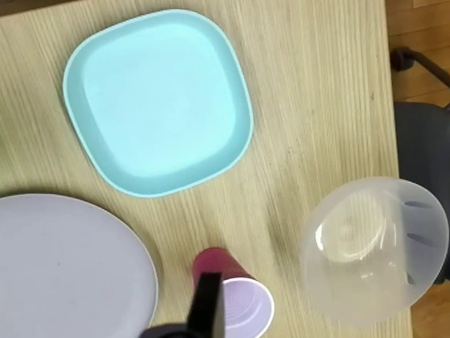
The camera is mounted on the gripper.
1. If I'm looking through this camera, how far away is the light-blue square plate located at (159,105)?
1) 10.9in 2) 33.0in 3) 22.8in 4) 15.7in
3) 22.8in
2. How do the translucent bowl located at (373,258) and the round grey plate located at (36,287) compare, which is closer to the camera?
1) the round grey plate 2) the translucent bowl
1) the round grey plate
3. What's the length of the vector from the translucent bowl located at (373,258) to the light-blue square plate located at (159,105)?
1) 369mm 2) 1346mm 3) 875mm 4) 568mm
1) 369mm
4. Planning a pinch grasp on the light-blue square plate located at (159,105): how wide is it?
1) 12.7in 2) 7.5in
2) 7.5in
